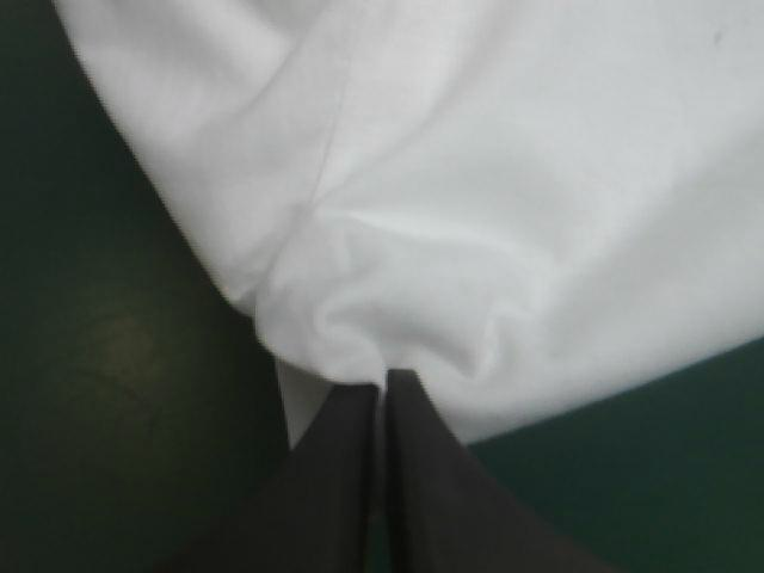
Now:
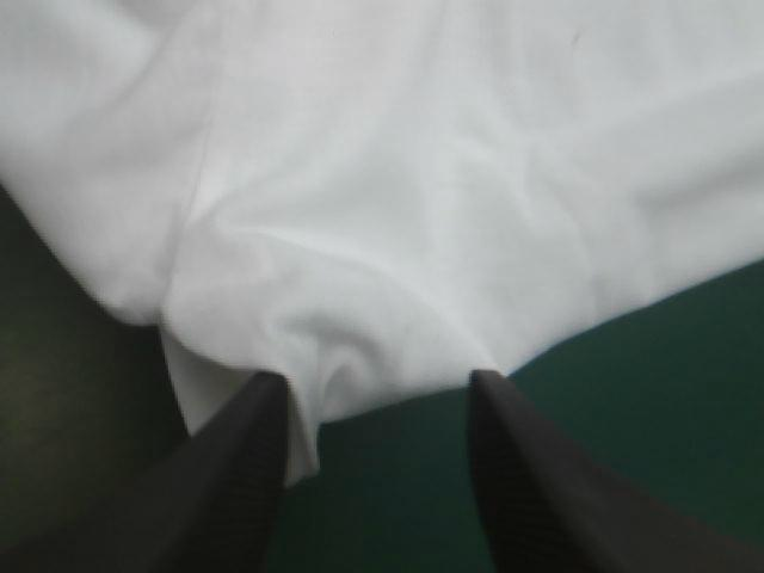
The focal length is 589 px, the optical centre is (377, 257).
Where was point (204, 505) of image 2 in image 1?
on the gripper
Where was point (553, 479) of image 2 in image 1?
on the gripper
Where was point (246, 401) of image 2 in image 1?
on the gripper
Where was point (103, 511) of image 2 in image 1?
on the gripper
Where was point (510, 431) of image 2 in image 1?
on the gripper
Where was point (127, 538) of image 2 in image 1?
on the gripper
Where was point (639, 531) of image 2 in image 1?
on the gripper
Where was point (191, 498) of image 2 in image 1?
on the gripper
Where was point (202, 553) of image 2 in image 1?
on the gripper
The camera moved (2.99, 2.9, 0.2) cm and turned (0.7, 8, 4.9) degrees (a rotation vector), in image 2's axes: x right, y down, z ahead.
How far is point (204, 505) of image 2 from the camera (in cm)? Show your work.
Same point in image 1: it moves with the camera, so can't triangulate
Estimated depth ~ 7.1 cm
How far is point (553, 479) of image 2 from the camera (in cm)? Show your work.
Same point in image 1: it moves with the camera, so can't triangulate
Estimated depth ~ 7.8 cm
